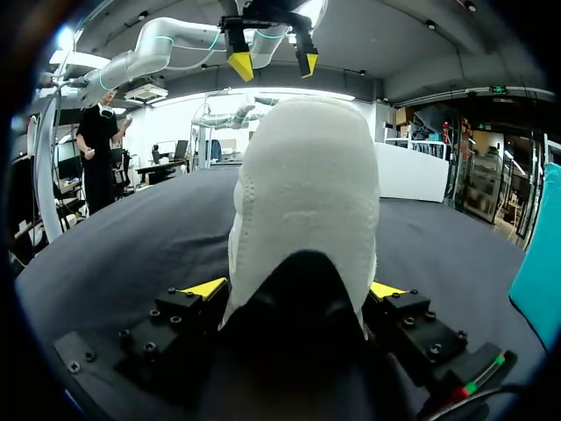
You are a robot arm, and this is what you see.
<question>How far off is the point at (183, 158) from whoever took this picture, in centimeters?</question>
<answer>around 195.5 cm</answer>
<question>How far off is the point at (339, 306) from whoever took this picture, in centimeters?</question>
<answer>around 6.3 cm</answer>
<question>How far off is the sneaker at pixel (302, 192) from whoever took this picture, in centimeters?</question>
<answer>around 6.3 cm</answer>
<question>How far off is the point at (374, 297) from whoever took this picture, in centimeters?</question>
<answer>around 8.1 cm</answer>
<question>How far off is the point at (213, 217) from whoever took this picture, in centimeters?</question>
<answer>around 26.1 cm</answer>
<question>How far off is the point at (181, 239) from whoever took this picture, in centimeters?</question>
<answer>around 18.9 cm</answer>
